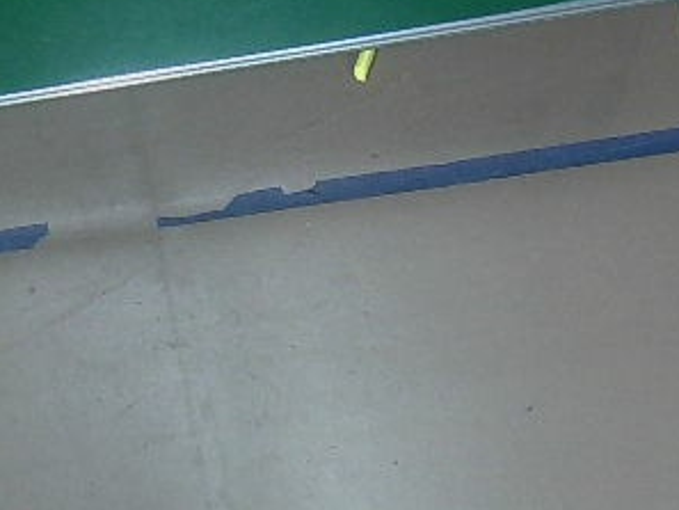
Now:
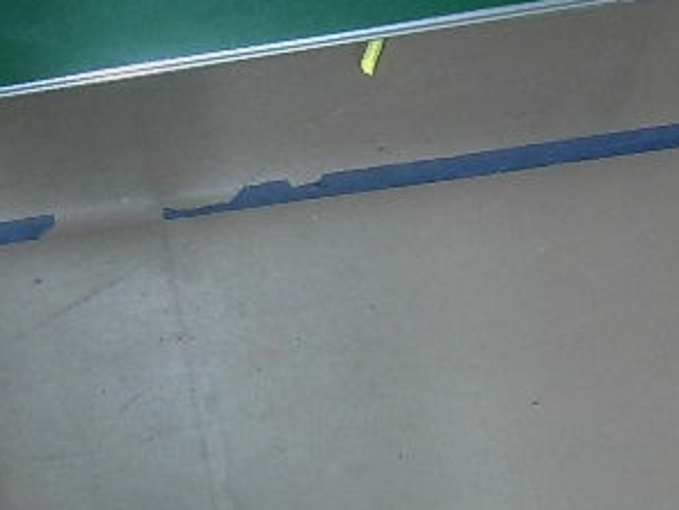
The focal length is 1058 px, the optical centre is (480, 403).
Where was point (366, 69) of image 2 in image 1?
[359, 77]
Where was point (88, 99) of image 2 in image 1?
[81, 108]
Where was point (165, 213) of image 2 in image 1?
[159, 222]
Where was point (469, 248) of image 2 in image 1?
[463, 254]
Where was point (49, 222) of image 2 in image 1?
[42, 231]
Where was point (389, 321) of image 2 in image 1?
[384, 327]
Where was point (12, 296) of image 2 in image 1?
[6, 305]
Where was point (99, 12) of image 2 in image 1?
[90, 22]
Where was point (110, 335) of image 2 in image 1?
[105, 343]
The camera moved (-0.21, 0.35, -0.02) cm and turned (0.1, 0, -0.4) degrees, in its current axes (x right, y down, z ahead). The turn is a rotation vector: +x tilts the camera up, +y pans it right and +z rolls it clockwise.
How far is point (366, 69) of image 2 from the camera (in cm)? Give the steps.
Match in image 1: (359, 77)
Lens distortion: small
Corrected for the turn = (359, 77) rotated by (-0.1, 0, 0.4) degrees = (361, 78)
Disparity in y = 78 - 69 = 9 px, too small to triangulate
Estimated depth ≈ 46.1 cm
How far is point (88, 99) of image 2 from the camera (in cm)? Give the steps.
Match in image 1: (81, 108)
Lens distortion: small
Corrected for the turn = (81, 108) rotated by (-0.1, 0, 0.4) degrees = (83, 107)
Disparity in y = 107 - 99 = 8 px, too small to triangulate
Estimated depth ≈ 47.6 cm
